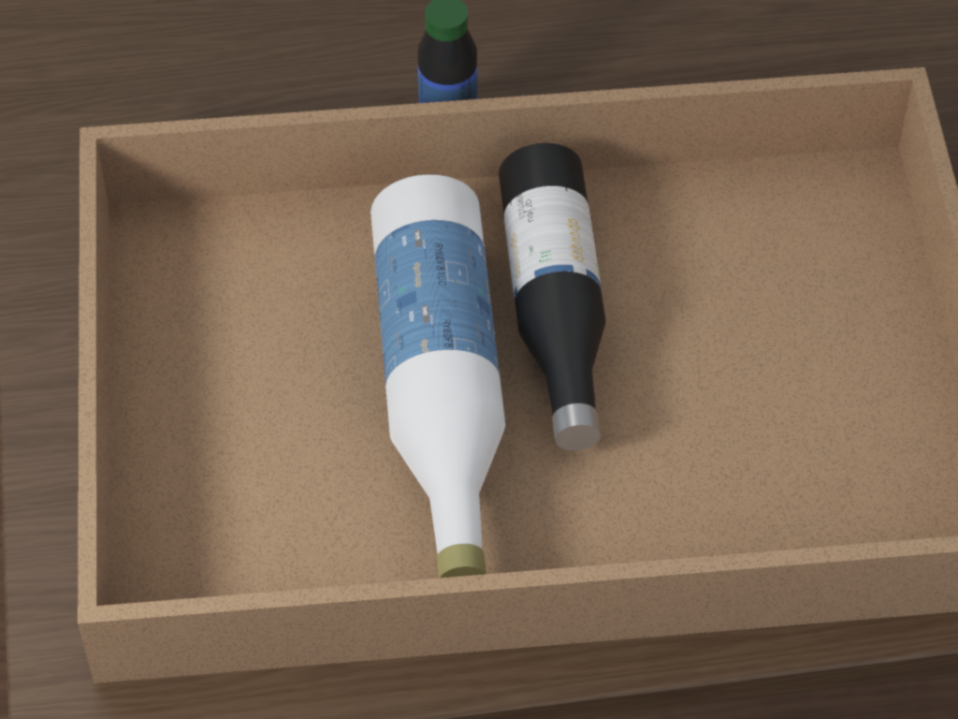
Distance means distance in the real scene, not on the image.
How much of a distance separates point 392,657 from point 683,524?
213 millimetres

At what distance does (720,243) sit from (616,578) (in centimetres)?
33.9

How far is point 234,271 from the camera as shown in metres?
1.745

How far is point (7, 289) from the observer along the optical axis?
1.740m

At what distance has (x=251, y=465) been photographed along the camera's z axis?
1648mm

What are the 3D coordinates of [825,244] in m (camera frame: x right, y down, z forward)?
(0.247, -0.082, 1.757)

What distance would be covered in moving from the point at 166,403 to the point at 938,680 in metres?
0.901

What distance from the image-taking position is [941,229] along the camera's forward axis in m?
1.701

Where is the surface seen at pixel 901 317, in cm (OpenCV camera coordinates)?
(29.4, -2.9, 171.8)

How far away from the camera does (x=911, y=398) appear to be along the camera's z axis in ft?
5.505

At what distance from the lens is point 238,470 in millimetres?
1646

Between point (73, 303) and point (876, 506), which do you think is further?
point (73, 303)

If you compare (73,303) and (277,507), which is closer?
(277,507)

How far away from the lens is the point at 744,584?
1531 millimetres

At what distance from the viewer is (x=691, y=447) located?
5.431 ft

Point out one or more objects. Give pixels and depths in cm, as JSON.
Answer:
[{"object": "bottle", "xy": [556, 281], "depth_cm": 166.3}]

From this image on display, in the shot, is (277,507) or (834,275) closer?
(277,507)

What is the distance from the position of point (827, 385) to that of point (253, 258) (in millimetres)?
413
